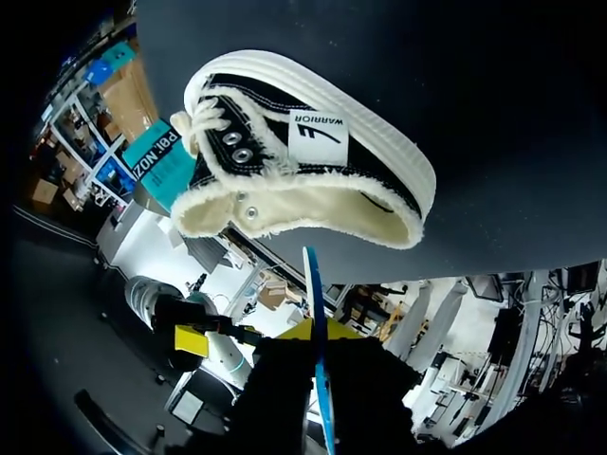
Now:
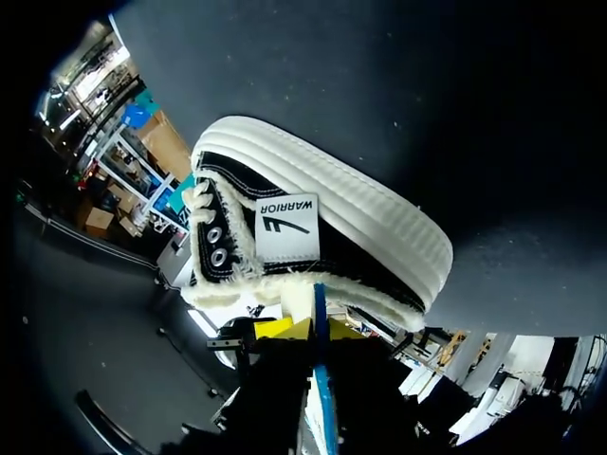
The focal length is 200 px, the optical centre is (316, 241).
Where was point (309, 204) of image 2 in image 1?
[340, 121]
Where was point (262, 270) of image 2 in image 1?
[297, 167]
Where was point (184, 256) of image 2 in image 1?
[123, 231]
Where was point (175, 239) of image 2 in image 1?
[115, 213]
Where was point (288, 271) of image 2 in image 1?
[324, 171]
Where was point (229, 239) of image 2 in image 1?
[254, 141]
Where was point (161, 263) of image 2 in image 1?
[100, 240]
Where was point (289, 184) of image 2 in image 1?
[317, 104]
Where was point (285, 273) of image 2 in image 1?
[320, 172]
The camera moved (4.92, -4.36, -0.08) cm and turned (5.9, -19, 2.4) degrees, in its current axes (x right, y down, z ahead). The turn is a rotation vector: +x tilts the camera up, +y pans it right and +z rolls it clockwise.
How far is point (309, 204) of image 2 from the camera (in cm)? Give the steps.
Match in image 1: (340, 121)
Lens distortion: too large to triangulate
Estimated depth ≈ 10.1 cm
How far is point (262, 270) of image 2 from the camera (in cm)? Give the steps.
Match in image 1: (297, 167)
Lens distortion: small
Corrected for the turn = (297, 167) rotated by (-5.9, 19, -2.4) degrees = (361, 188)
Parallax in x = 361 - 262 = 99 px
Pixels from centre = 361 - 316 = 45 px
Depth = (focal length × move right - pixels from centre × move ahead) / parallax = (200 × 4.92 - 45 × (-0.08)) / 99 = (984 - (-3.6)) / 99 = 987.6 / 99 = 10.0 cm
